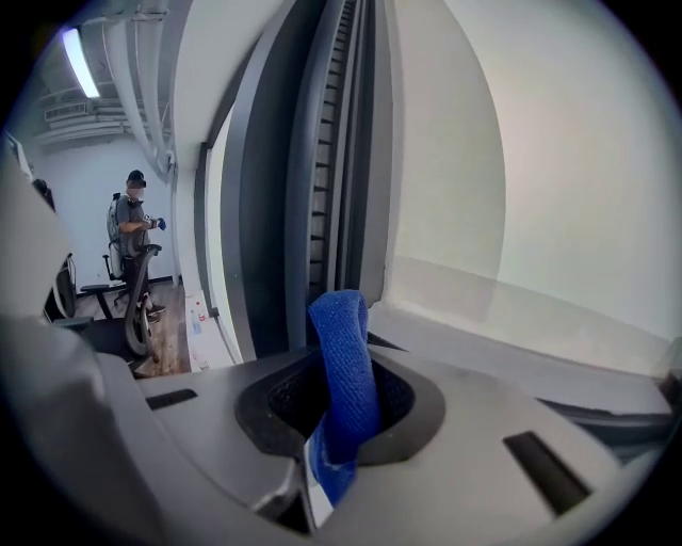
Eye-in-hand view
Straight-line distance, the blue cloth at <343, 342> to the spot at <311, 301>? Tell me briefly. Straight line: 40 mm.
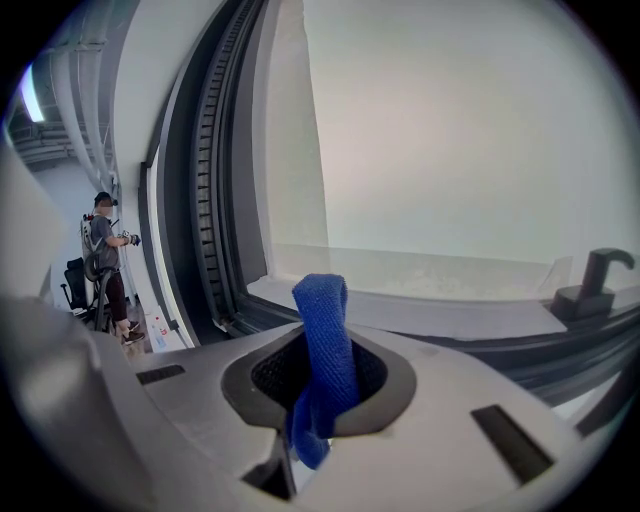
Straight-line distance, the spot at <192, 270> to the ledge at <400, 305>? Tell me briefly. Straight line: 222 mm.
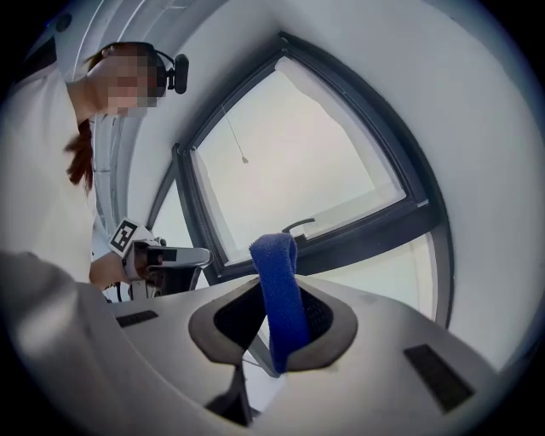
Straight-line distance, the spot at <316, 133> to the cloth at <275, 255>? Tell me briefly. Straight line: 447 mm.
